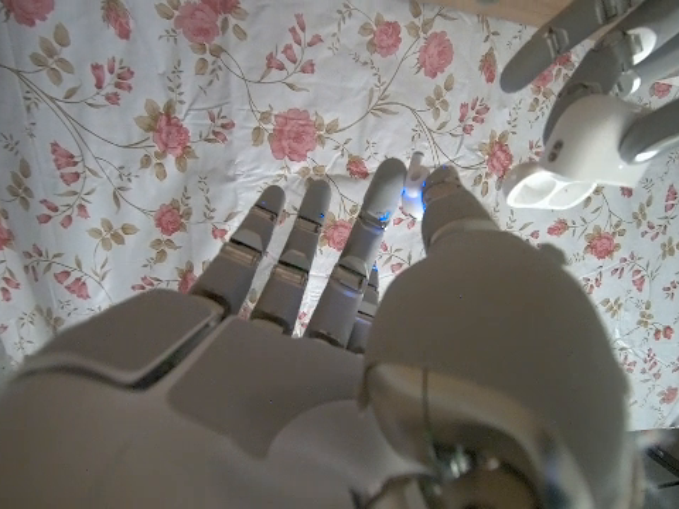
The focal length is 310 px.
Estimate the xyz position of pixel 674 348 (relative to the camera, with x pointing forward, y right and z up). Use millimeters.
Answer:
(761, 839, -219)

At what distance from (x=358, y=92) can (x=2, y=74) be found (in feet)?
1.65

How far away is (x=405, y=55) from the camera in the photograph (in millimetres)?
536

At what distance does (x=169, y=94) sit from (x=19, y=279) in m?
0.38

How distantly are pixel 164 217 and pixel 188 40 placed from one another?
0.26 m

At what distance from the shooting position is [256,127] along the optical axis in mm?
524

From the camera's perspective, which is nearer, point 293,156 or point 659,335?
point 293,156

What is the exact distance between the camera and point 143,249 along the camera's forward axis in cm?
55.5

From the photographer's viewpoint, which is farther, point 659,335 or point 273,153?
point 659,335

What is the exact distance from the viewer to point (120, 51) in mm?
473

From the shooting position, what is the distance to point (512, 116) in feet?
1.93

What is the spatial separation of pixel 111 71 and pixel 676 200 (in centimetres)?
111.8

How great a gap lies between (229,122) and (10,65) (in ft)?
0.93

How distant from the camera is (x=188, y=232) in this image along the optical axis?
554 mm

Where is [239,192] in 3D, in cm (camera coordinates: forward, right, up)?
(54.4, -17.0, 9.6)

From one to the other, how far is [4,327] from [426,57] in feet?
2.73

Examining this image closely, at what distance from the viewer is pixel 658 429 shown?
0.80 metres

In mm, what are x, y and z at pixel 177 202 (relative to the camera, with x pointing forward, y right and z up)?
(544, -275, 80)

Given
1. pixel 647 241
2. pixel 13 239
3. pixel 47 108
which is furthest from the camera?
pixel 647 241

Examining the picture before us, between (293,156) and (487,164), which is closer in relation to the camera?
(293,156)

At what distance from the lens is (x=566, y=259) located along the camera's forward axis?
66.6 cm

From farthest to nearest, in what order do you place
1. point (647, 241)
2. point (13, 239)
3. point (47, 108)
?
1. point (647, 241)
2. point (13, 239)
3. point (47, 108)

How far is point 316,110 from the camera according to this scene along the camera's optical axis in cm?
53.6
